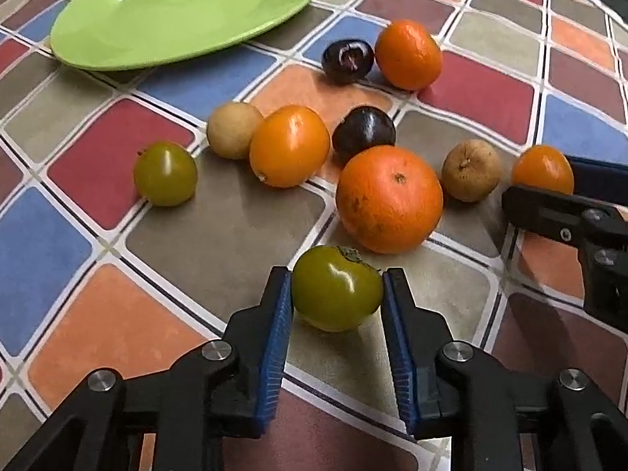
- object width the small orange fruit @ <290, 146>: 4 centimeters.
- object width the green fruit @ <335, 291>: 3 centimeters.
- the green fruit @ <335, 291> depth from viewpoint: 11 centimeters.
